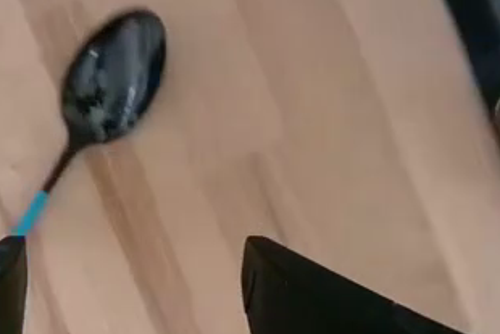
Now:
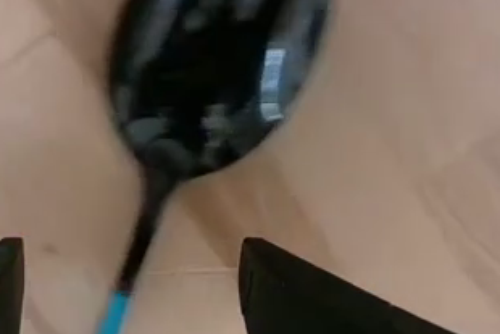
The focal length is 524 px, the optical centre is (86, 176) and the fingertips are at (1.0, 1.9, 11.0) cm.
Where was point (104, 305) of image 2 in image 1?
[33, 196]
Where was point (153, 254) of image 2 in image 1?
[64, 177]
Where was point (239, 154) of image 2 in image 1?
[114, 135]
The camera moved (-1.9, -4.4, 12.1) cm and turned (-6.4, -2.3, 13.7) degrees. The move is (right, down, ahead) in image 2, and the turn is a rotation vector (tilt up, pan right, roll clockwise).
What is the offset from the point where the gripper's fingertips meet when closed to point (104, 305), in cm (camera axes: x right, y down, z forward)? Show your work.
Match in image 1: (33, 196)
Lens distortion: small
Without the rotation = (33, 196) rotated by (6.4, 2.3, -13.7) degrees = (53, 147)
Parallax in y = 147 − 305 = -158 px
Pixels from centre = 147 − 176 = -29 px
Depth = (focal length × move down − pixels from centre × move ahead) / parallax = (524 × (-4.4) − (-29) × 12.1) / (-158) = (-2305.6 − (-350.9)) / (-158) = -1954.7 / (-158) = 12.4 cm
Right of the camera = (x − centre x) × depth / focal length = (104 − 86) × 12.4 / 524 = 0.4 cm
Down from the camera = (y − centre y) × depth / focal length = (305 − 176) × 12.4 / 524 = 3.1 cm
Offset = (right, down, depth) − fingertips = (0.4, 3.1, 12.4) − (1.0, 1.9, 11.0) = (-0.6, 1.2, 1.4) cm
Would closing now pinch that exact spot? maybe
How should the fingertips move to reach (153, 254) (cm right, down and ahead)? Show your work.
Match in image 1: (64, 177)
Lens distortion: small
Without the rotation = (64, 177) rotated by (6.4, 2.3, -13.7) degrees = (79, 122)
Parallax in y = 122 − 254 = -132 px
Pixels from centre = 122 − 176 = -54 px
Depth = (focal length × move down − pixels from centre × move ahead) / parallax = (524 × (-4.4) − (-54) × 12.1) / (-132) = (-2305.6 − (-653.4)) / (-132) = -1652.2 / (-132) = 12.5 cm
Right of the camera = (x − centre x) × depth / focal length = (153 − 86) × 12.5 / 524 = 1.6 cm
Down from the camera = (y − centre y) × depth / focal length = (254 − 176) × 12.5 / 524 = 1.9 cm
Offset = (right, down, depth) − fingertips = (1.6, 1.9, 12.5) − (1.0, 1.9, 11.0) = (0.6, 0.0, 1.5) cm
Would closing now pinch that exact spot? no
